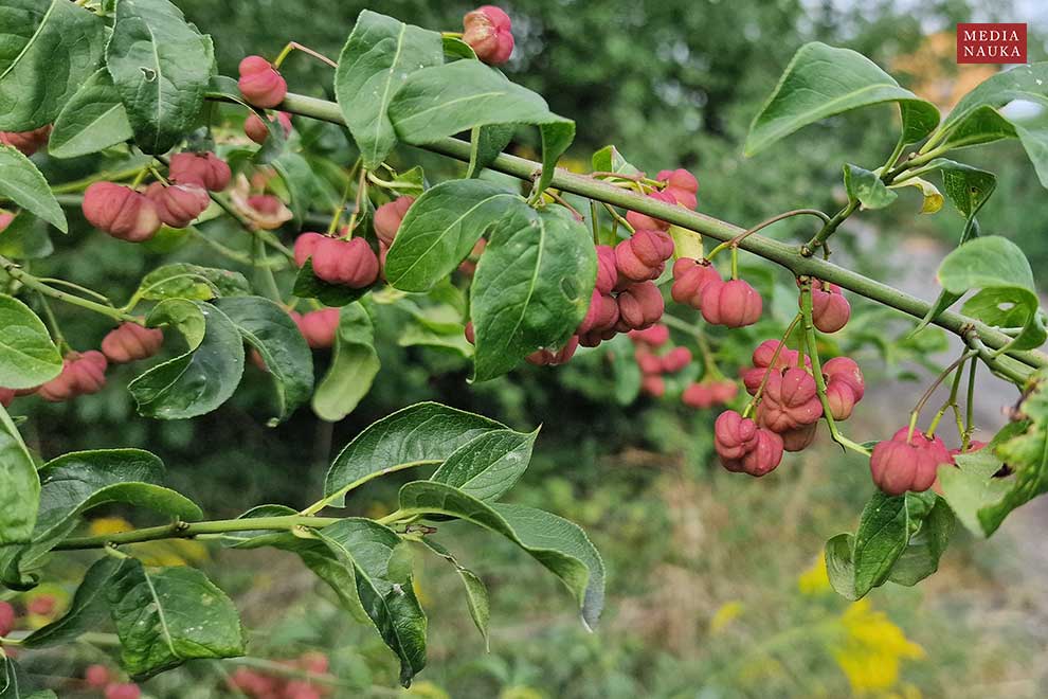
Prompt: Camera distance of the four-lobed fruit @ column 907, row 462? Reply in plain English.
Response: The four-lobed fruit @ column 907, row 462 sits about 9.9 inches away.

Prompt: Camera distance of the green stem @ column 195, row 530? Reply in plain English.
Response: The green stem @ column 195, row 530 sits about 9.6 inches away.

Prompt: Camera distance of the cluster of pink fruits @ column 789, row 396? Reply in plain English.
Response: The cluster of pink fruits @ column 789, row 396 sits about 10.5 inches away.

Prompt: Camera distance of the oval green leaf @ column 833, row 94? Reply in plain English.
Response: The oval green leaf @ column 833, row 94 sits about 9.0 inches away.

